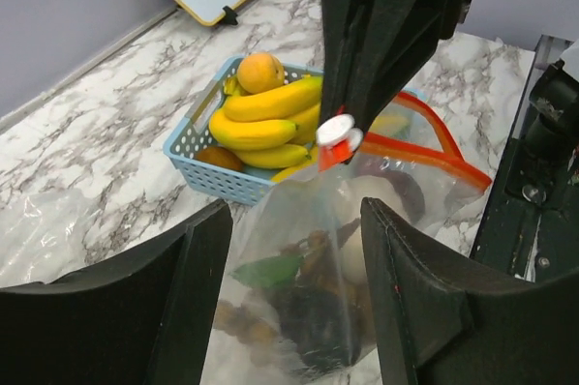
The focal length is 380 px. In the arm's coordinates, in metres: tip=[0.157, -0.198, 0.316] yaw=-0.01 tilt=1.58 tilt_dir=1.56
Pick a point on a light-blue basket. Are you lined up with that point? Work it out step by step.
Light-blue basket: pixel (246, 188)
Going straight down, the gripper lands at: (312, 374)
Error right in the picture ≈ -0.076 m
Error up in the picture ≈ 0.188 m
Picture right, in the arm's axes = (cos(yaw), sin(yaw)) = (cos(-0.01), sin(-0.01)) = (1.000, -0.010)
Picture up, in the arm's axes = (-sin(yaw), cos(yaw)) = (0.010, 1.000)
Move = error right × picture right + error up × picture up = -0.076 × (1.000, -0.010) + 0.188 × (0.010, 1.000) = (-0.074, 0.189) m
Target = tip + move = (0.157, -0.198) + (-0.074, 0.189) = (0.083, -0.009) m
Length of the move = √((-0.074)² + 0.189²) = 0.203 m
Lined up (within 0.02 m)? 0.203 ≥ 0.02, so no
